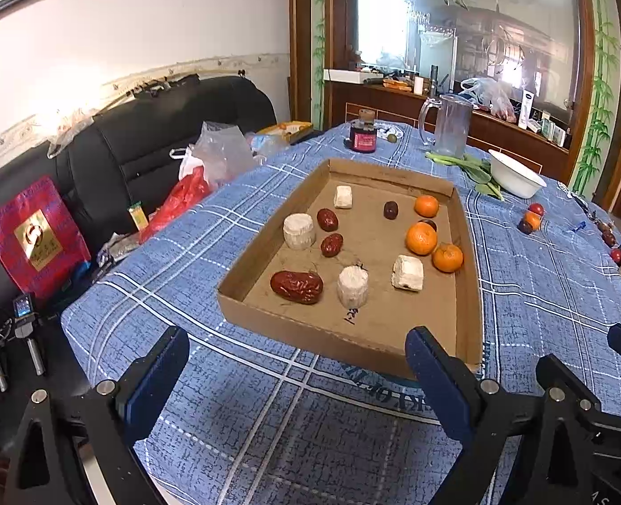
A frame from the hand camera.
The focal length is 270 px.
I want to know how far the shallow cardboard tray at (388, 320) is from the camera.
Around 22.6 cm.
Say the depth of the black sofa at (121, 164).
Around 81.6 cm.
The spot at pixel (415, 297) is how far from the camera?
Around 24.5 cm.
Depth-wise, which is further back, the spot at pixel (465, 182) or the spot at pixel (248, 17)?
The spot at pixel (248, 17).
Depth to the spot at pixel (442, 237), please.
Around 32.2 cm.
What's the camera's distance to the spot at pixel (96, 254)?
Around 74.2 cm.
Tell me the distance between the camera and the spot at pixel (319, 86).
Around 143.7 cm.
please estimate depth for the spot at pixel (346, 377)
Around 18.9 cm.
